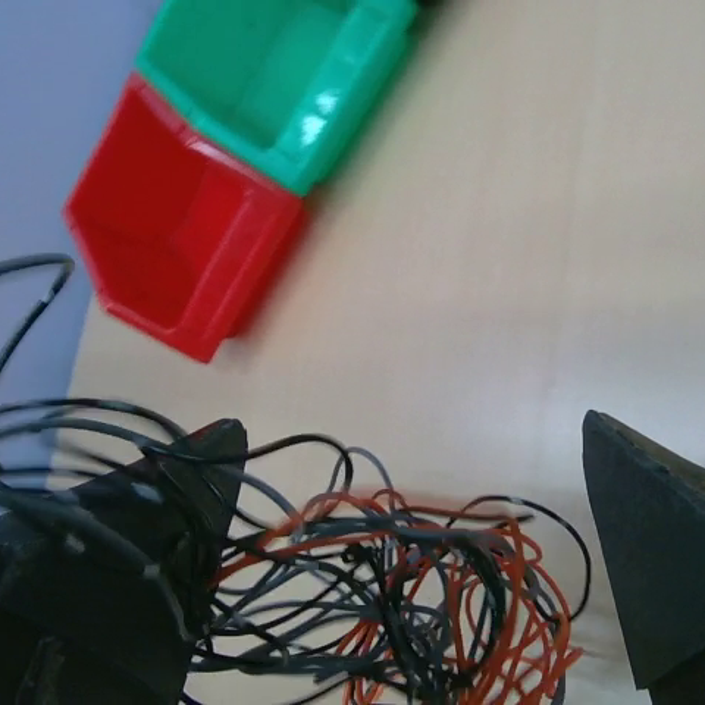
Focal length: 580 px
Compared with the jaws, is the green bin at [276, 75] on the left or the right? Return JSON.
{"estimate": "left"}
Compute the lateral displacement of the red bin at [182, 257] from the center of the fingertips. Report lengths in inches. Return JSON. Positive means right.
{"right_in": -7.3}
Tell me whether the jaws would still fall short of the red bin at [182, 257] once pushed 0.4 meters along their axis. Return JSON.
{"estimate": false}
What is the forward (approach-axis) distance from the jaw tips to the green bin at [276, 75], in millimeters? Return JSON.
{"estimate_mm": 346}
